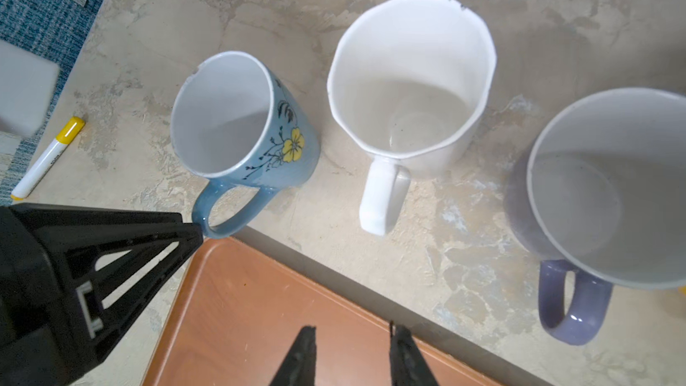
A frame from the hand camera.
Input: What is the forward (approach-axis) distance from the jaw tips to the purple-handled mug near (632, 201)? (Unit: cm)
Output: Roughly 9.8 cm.
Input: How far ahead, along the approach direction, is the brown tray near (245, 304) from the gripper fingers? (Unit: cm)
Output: Roughly 13.0 cm.
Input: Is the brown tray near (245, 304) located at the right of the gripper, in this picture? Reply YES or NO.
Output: NO.
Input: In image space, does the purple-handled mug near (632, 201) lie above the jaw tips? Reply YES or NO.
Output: YES.
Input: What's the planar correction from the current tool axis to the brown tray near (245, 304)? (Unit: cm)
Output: Left: 9.9 cm and down: 12.6 cm.
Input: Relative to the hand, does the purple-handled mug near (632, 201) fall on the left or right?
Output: Right.
